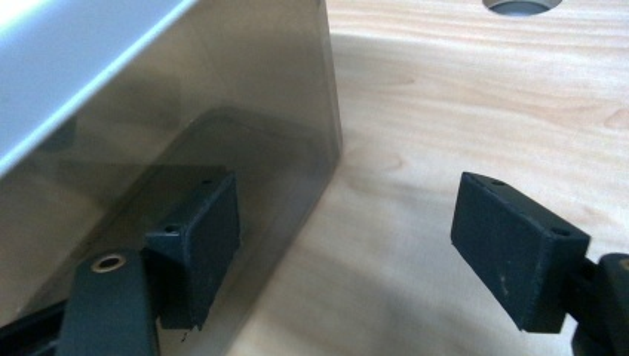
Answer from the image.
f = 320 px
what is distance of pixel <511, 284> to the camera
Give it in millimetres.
approximately 76 millimetres
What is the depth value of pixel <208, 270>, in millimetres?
approximately 75 millimetres
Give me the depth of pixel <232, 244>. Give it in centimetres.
approximately 8.9 centimetres
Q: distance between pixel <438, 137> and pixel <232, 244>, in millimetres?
approximately 133 millimetres
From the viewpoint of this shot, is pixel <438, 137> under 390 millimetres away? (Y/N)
Y
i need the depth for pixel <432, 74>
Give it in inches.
approximately 8.1 inches
